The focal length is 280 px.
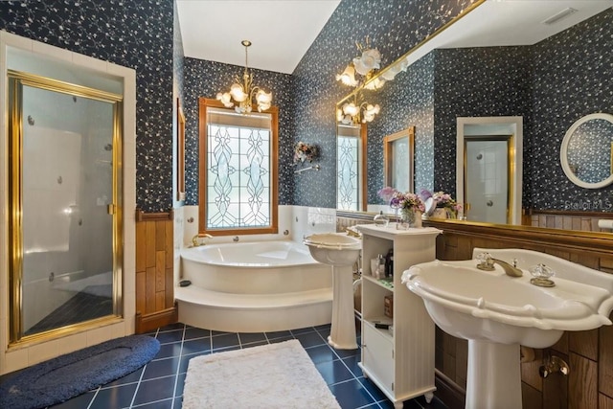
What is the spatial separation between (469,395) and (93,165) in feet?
10.7

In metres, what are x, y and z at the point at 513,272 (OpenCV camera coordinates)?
(0.86, 0.28, 1.15)

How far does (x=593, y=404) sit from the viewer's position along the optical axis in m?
1.04

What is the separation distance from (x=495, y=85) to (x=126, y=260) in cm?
294

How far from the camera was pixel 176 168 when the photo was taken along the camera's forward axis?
3156 mm

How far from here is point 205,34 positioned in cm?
347

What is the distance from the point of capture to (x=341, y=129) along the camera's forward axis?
2.94 metres

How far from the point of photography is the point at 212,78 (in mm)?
4203

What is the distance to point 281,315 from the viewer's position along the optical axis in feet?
8.31

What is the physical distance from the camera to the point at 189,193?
407 centimetres

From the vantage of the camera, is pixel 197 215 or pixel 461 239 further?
pixel 197 215

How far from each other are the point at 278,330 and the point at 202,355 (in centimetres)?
68

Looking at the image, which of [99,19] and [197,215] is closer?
[99,19]

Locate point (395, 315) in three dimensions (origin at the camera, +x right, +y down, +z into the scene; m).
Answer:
(0.50, 0.62, 1.55)

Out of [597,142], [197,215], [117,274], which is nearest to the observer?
[597,142]

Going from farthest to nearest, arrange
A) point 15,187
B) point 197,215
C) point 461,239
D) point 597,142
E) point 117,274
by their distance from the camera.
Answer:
point 197,215, point 117,274, point 15,187, point 461,239, point 597,142

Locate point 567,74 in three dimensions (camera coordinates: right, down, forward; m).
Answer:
(1.00, -0.50, 1.06)

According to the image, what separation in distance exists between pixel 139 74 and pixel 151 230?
4.68ft

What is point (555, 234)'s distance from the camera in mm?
1119

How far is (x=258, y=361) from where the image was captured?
2035 mm

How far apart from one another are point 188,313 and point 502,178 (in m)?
2.73

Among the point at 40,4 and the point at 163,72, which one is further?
the point at 163,72

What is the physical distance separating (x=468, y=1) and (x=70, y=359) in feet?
11.4
